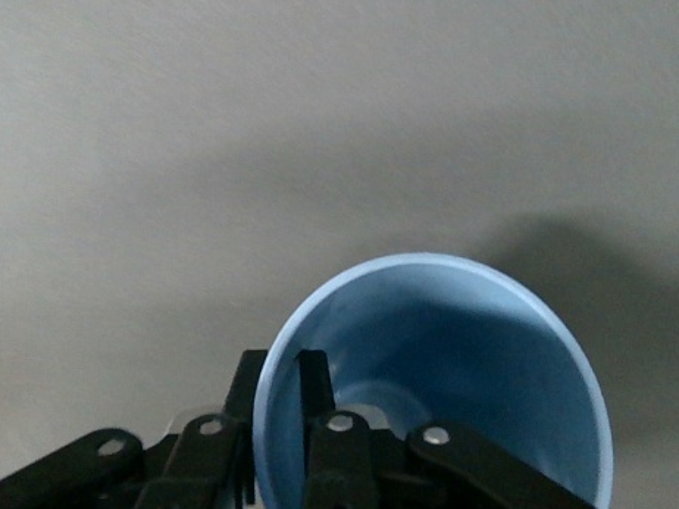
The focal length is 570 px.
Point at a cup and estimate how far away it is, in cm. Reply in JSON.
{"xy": [428, 337], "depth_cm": 18.2}
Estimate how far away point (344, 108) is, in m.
0.19
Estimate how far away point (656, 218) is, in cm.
15.6
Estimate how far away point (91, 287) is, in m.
0.30
